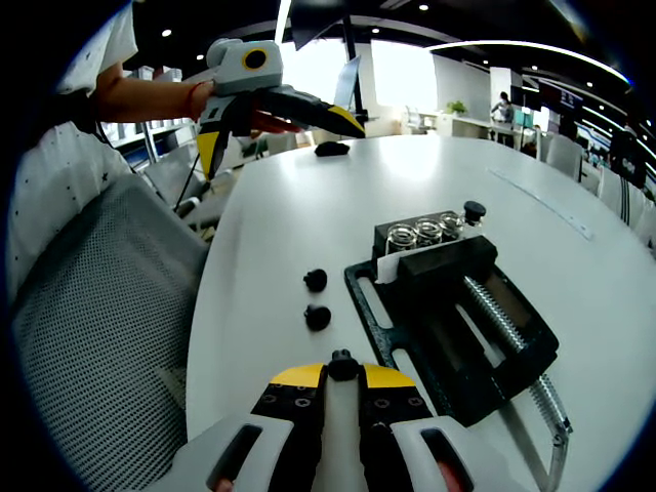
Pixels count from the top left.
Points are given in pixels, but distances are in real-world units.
Operator: distance pixel (387, 137) and pixel (485, 259)
Round it.
Robot: About 29in
Operator: What is the true 3D distance from pixel (252, 139) to pixel (443, 96)? Round it.
Robot: About 167in
Operator: Hey, which is nearer the camera, pixel (252, 139) or pixel (476, 235)?
Robot: Pixel (476, 235)
Operator: I want to know how far pixel (387, 137) is from the camera. Round it.
Robot: About 27in
Operator: By what amount is pixel (258, 169) deeper than pixel (456, 365)? Round it.
Robot: About 17in
Operator: Report the depth value at pixel (443, 96). Round it.
Robot: About 136in
Operator: How far away from the viewer does pixel (485, 259) sit? Round it.
Robot: About 5in
